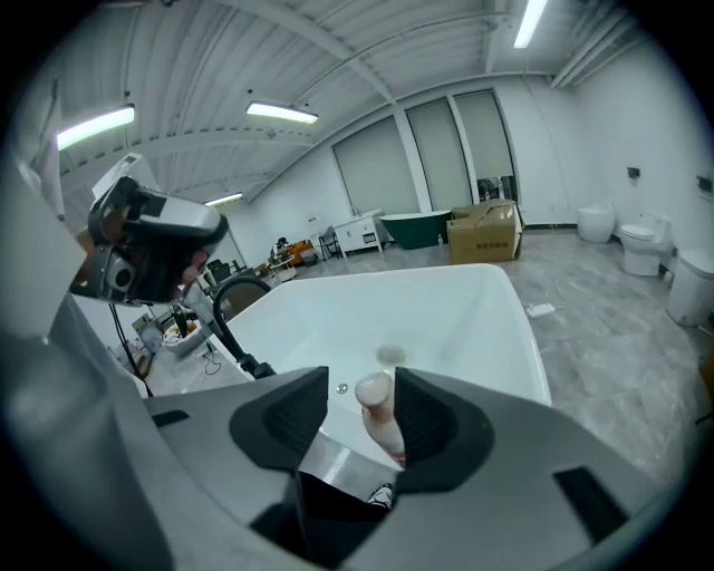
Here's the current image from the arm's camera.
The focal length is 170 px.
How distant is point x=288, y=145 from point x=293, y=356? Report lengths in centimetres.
439.2
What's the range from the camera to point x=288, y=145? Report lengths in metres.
3.041
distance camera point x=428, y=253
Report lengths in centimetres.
254.1
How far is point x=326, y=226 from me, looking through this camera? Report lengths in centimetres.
438.4
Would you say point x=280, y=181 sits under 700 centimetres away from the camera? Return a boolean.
true
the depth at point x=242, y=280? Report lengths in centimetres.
46.5
